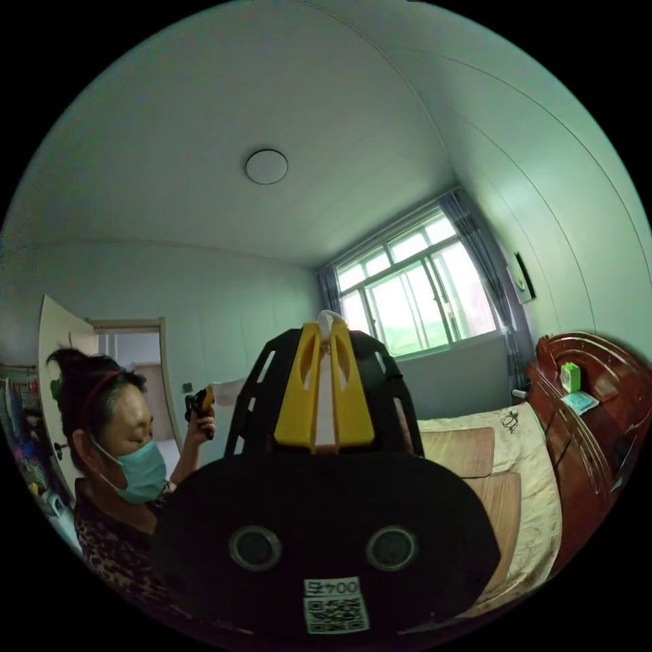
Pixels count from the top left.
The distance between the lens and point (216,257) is 260 centimetres.
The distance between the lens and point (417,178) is 193 centimetres.
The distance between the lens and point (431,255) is 255 centimetres.
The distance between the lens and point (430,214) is 242 centimetres.
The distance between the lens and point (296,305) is 339 centimetres.
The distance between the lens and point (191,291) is 228 centimetres.
